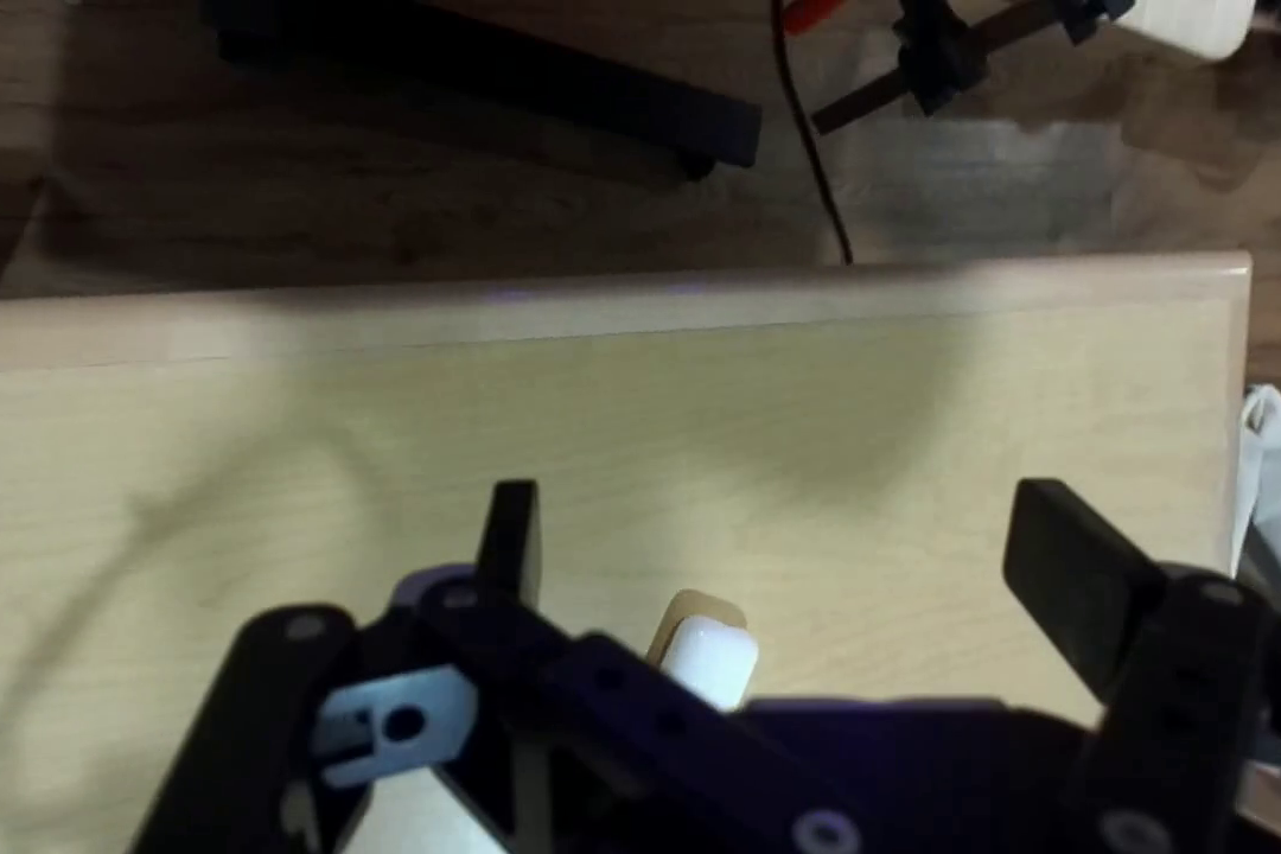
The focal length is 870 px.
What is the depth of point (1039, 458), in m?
0.472
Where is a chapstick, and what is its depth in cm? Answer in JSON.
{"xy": [708, 662], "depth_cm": 41.5}
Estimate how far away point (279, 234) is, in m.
1.113
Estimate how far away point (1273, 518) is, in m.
0.646
